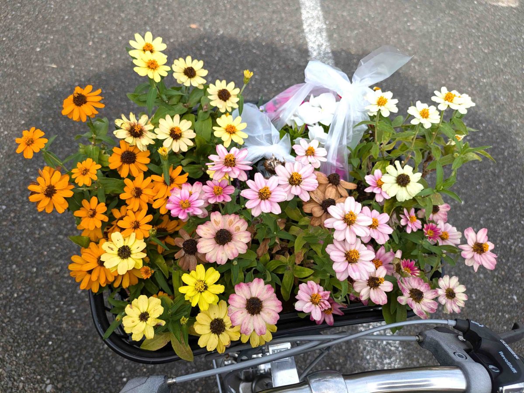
**Width across the pink zinnia at (253, 307), please.**
5.2 centimeters

**Estimate how far from the lens the white flower at (401, 181) is.**
52.8 centimeters

**how long the orange zinnia at (166, 188) is?**
5.2 centimeters

**Estimate the white flower at (401, 181)'s real width, not how big it looks in the image.**
4.1 centimeters

**need width of the zinnia flower at (222, 237)**
5.1 centimeters

